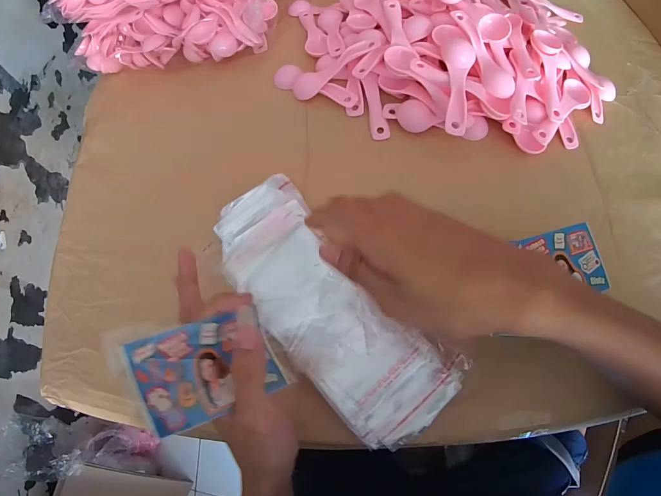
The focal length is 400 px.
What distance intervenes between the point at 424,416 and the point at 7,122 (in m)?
1.057

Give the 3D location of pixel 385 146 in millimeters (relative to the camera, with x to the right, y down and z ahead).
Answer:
(57, -103, 394)

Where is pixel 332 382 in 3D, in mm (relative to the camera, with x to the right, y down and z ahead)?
(3, 104, 292)

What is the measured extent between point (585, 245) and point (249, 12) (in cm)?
46.0

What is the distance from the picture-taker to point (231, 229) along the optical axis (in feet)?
1.221

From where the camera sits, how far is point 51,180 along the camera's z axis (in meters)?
0.856

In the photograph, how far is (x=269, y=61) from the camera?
460 millimetres

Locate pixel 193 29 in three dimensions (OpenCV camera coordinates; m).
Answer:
(-0.171, -0.275, 0.419)

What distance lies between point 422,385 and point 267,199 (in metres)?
0.221

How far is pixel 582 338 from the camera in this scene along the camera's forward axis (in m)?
0.188

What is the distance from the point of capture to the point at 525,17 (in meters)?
0.375

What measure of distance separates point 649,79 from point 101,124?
76.1 centimetres

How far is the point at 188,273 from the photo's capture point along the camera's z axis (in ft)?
0.866

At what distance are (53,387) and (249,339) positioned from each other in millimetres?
327

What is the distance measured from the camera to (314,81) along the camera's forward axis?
41.0cm

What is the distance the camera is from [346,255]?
0.244 m

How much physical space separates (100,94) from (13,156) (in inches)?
19.26

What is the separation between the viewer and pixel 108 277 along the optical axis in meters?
0.395
